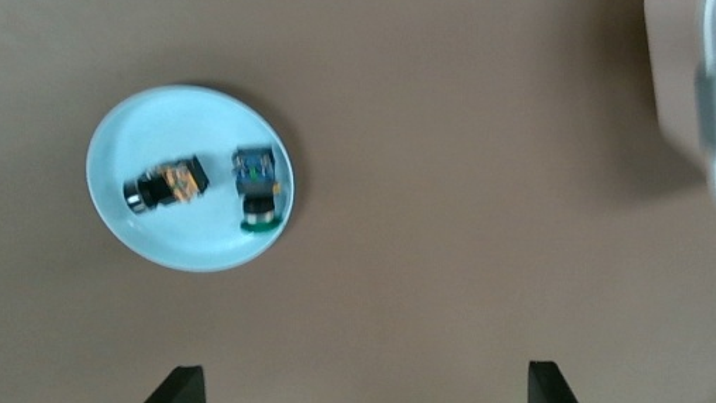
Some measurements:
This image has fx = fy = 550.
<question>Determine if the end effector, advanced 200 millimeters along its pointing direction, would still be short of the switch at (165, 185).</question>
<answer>Yes</answer>
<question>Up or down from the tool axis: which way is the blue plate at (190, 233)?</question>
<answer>Down</answer>
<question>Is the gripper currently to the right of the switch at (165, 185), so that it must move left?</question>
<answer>Yes</answer>
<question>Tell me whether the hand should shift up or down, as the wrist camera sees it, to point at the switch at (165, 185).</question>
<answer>up</answer>
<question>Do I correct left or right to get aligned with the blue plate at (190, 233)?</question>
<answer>left</answer>
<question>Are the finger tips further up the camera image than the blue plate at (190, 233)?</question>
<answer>No</answer>
